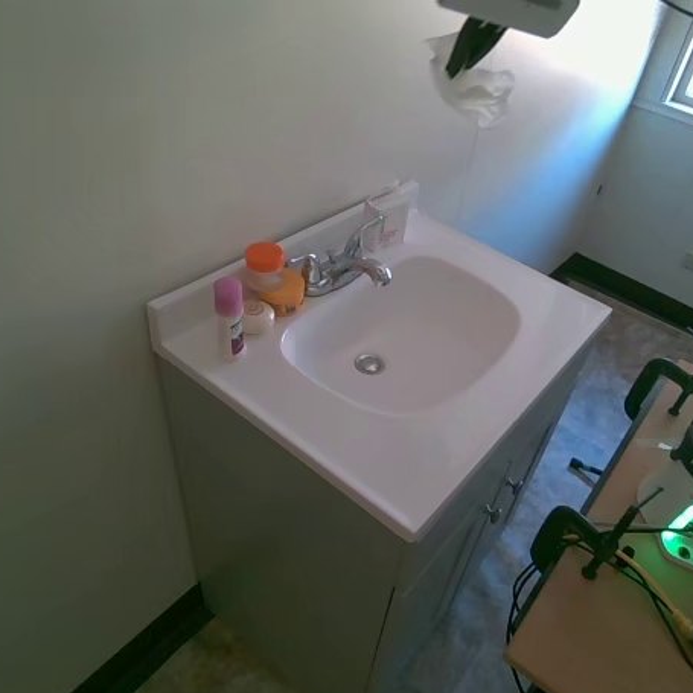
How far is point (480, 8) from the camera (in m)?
0.716
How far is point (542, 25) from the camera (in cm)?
77.2
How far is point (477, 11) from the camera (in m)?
0.718
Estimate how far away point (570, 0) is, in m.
0.744
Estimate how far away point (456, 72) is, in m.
0.810
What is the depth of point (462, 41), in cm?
77.6
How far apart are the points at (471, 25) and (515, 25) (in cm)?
5.7
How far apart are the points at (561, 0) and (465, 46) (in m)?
0.127
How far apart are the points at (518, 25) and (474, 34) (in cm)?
5.7
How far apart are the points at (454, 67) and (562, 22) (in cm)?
14.6
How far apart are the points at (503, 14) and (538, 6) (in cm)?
4.7
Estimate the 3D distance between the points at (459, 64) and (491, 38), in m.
0.050
